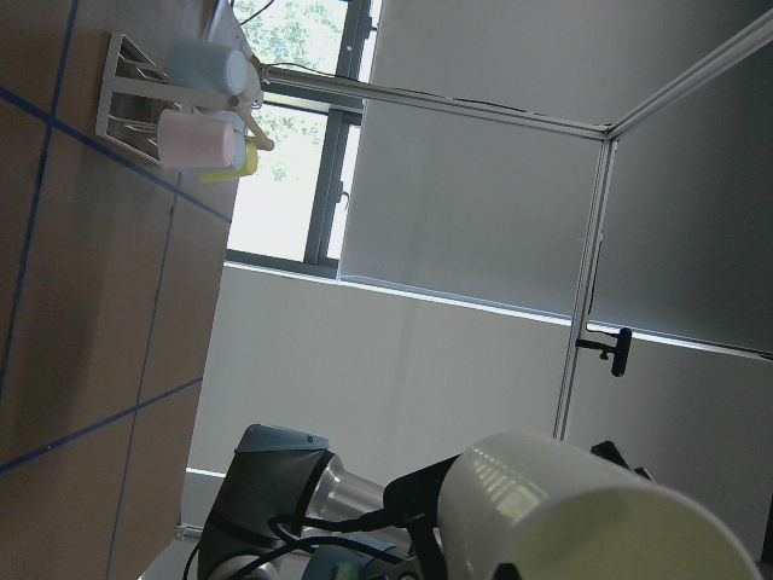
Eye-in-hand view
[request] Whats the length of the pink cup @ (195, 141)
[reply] About 9.2 cm.
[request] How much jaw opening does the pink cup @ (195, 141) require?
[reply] About 6.4 cm.
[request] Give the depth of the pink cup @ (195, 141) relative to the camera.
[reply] About 71.5 cm.
